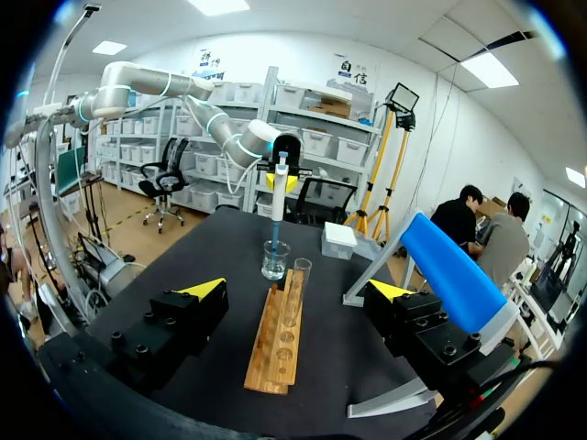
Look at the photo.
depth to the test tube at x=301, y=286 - 0.228 metres
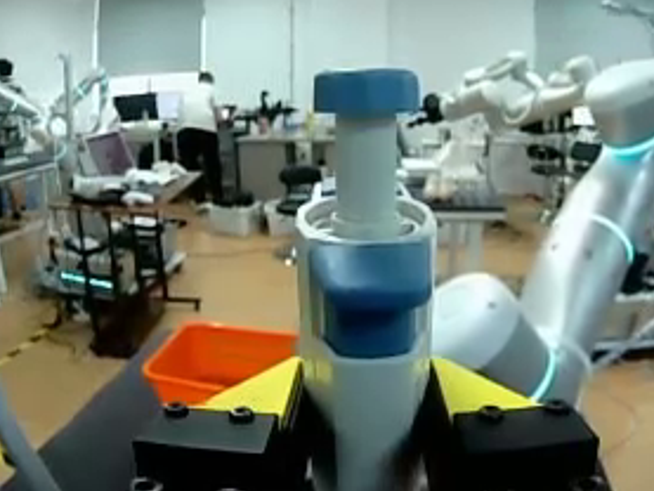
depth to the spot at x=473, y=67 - 4.827 metres
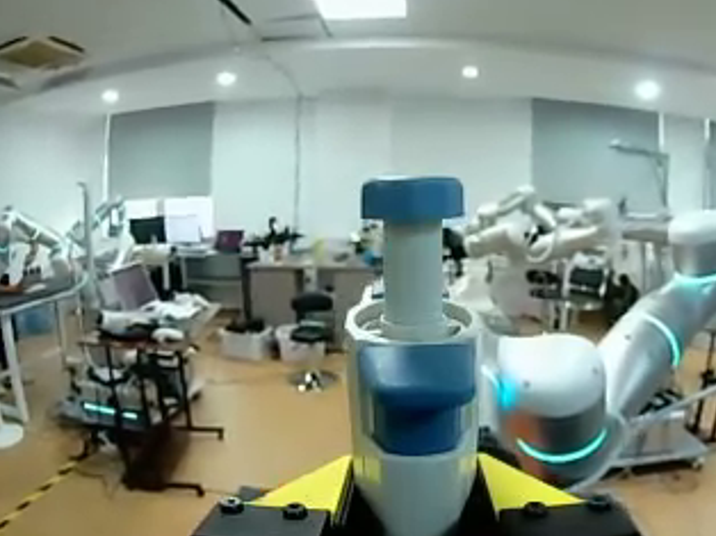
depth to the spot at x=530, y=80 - 4.271 metres
